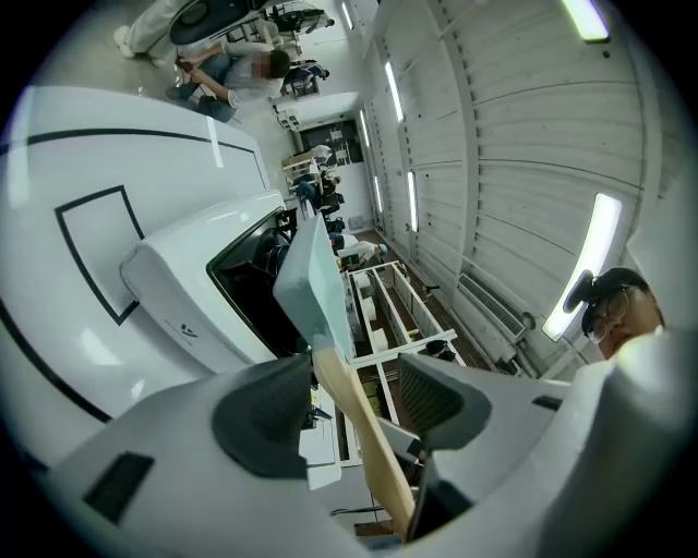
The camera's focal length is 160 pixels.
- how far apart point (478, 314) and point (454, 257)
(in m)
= 1.23
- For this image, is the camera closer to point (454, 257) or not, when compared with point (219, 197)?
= no
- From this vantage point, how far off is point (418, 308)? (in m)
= 2.53
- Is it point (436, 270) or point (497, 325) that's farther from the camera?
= point (436, 270)
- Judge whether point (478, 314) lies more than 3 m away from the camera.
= no
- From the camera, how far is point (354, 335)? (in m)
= 2.47
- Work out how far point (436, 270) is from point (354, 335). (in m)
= 2.43
